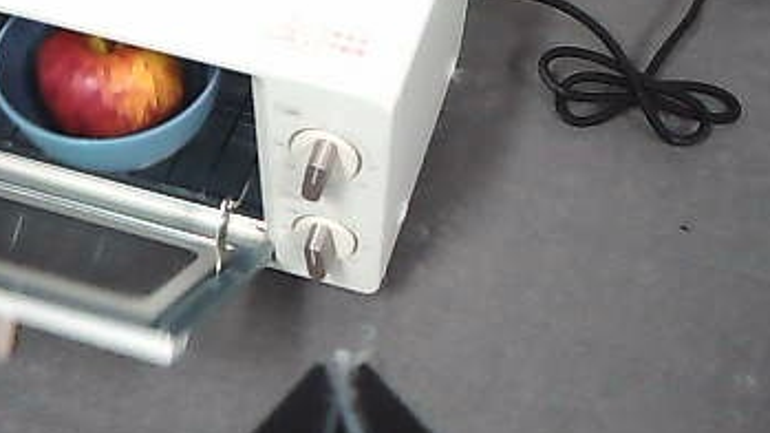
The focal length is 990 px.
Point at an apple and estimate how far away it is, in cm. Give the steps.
Location: (102, 89)
Edge pixels: (36, 75), (181, 104)
Span in pixels = √((181 − 36)² + (104 − 75)²) = 148 px
True span ≈ 7.8 cm
Depth = focal length × true span ÷ span in pixels = 990 × 7.8 ÷ 148 = 52.2 cm
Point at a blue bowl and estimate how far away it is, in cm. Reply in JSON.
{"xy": [153, 144], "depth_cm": 53.1}
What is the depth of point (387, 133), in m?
0.46
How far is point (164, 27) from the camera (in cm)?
46.3
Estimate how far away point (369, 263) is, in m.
0.56
